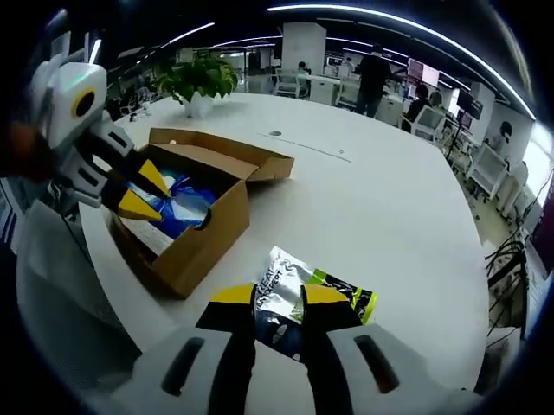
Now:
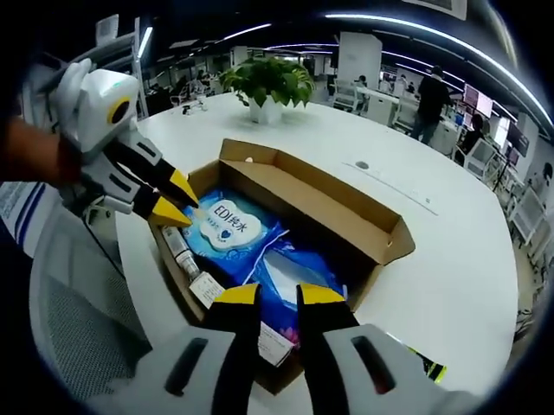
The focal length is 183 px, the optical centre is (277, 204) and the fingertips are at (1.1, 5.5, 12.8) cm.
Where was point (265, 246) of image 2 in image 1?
[171, 189]
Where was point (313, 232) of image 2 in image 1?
[210, 178]
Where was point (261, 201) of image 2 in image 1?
[179, 166]
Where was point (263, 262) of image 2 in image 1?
[170, 199]
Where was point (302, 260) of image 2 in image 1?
[197, 193]
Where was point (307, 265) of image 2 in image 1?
[198, 196]
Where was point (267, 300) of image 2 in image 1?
[167, 219]
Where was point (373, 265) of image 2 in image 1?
[239, 182]
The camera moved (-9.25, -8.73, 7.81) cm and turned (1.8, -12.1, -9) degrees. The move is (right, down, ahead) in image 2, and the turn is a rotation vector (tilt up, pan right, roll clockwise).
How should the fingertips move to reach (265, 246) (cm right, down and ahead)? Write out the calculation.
Same point in image 1: (171, 189)
Lens distortion: too large to triangulate
Depth by eye ≈ 21.2 cm
Right of the camera = (x − centre x) × depth / focal length = (265 − 277) × 21.2 / 183 = -1.4 cm
Down from the camera = (y − centre y) × depth / focal length = (246 − 204) × 21.2 / 183 = 4.9 cm
Offset = (right, down, depth) − fingertips = (-1.4, 4.9, 21.2) − (1.1, 5.5, 12.8) = (-2.5, -0.6, 8.4) cm
Between the fingers? no
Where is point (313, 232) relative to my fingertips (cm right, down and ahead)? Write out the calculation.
Same point in image 1: (210, 178)
Lens distortion: too large to triangulate
Depth by eye ≈ 20.8 cm
Right of the camera = (x − centre x) × depth / focal length = (313 − 277) × 20.8 / 183 = 4.1 cm
Down from the camera = (y − centre y) × depth / focal length = (232 − 204) × 20.8 / 183 = 3.2 cm
Offset = (right, down, depth) − fingertips = (4.1, 3.2, 20.8) − (1.1, 5.5, 12.8) = (3.0, -2.3, 8.0) cm
Between the fingers? no
